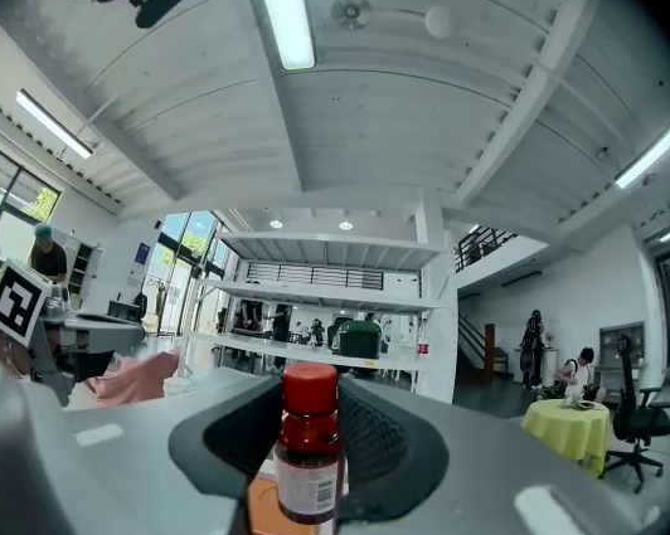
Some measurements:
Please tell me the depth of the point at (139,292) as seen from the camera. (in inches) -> 117.1in
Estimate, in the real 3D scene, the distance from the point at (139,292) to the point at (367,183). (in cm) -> 507.4cm
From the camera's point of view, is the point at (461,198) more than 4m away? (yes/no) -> no
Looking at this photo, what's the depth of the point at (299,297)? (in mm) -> 1563mm
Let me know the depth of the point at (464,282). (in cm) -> 436.1cm
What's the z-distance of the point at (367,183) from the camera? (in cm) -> 218.4cm
